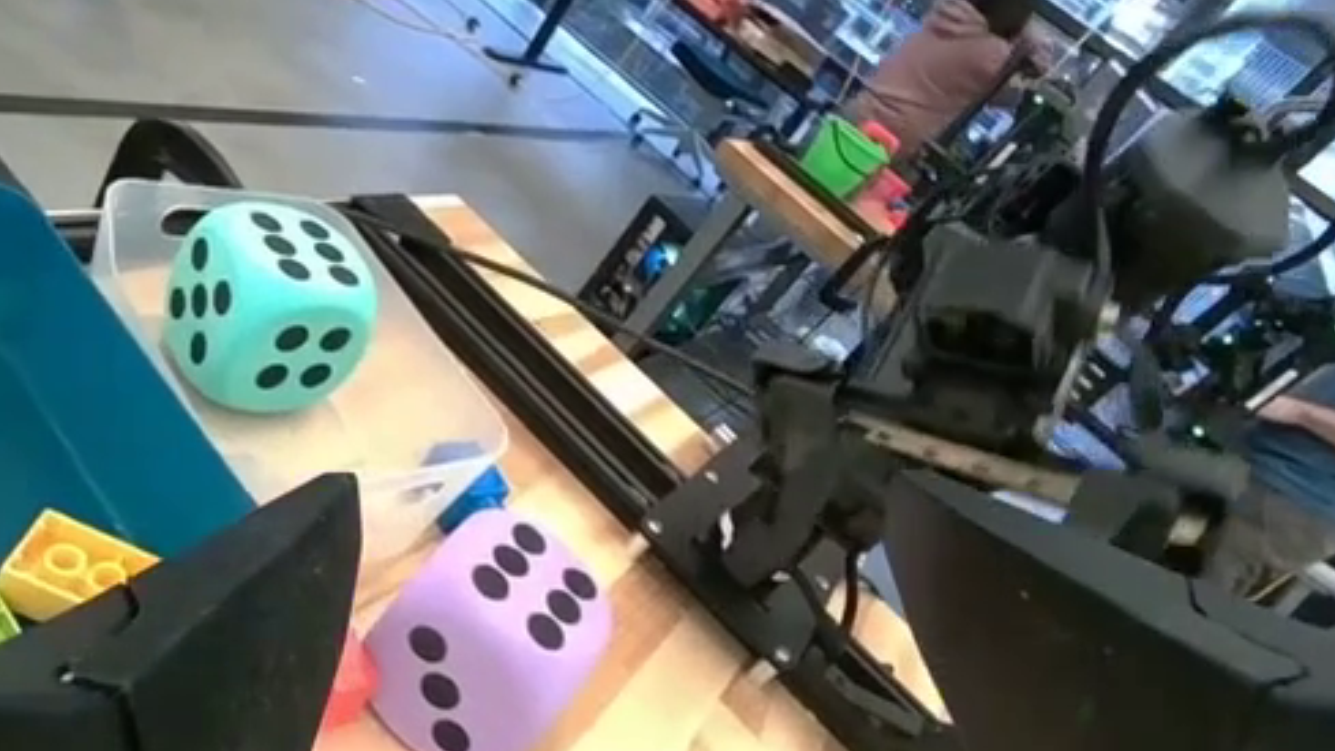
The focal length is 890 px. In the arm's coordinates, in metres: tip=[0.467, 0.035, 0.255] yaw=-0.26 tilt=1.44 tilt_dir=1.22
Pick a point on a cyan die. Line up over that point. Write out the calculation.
Cyan die: at (268, 304)
Where the gripper would land: below the picture
Gap right in the picture ≈ -0.062 m
Gap up in the picture ≈ 0.289 m
Picture right, in the arm's axes = (cos(yaw), sin(yaw)) = (cos(-0.26), sin(-0.26)) = (0.966, -0.257)
Picture up, in the arm's axes = (-sin(yaw), cos(yaw)) = (0.257, 0.966)
Move = gap right × picture right + gap up × picture up = -0.062 × (0.966, -0.257) + 0.289 × (0.257, 0.966) = (0.014, 0.295) m
Target = tip + move = (0.467, 0.035) + (0.014, 0.295) = (0.481, 0.330) m
Length of the move = √(0.014² + 0.295²) = 0.295 m
Already lined up (within 0.02 m)? 0.295 ≥ 0.02, so no
